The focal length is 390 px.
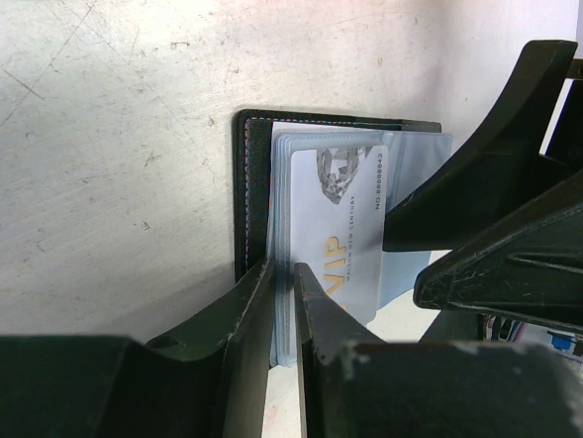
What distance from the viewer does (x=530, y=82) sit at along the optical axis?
0.173 metres

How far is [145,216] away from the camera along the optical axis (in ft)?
0.381

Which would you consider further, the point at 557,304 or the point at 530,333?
the point at 530,333

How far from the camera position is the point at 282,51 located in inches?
5.75

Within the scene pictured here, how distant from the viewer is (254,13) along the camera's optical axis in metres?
0.135

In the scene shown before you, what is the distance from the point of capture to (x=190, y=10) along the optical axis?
117mm

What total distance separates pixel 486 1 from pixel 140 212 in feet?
0.954

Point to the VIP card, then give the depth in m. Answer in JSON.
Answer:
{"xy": [339, 230], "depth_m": 0.163}

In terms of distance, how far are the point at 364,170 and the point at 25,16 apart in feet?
0.402

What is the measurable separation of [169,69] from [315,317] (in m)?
0.083

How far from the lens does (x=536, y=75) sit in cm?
17.1

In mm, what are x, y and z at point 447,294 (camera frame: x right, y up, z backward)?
(57, -28, -141)

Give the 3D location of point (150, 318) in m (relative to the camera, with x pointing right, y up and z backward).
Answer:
(-0.044, -0.031, -0.122)

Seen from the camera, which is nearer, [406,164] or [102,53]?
[102,53]

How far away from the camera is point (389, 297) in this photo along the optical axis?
22.0cm

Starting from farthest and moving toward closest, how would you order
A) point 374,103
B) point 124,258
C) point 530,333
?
point 530,333 > point 374,103 > point 124,258

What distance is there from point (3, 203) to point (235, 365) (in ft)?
0.219

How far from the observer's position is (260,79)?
140 millimetres
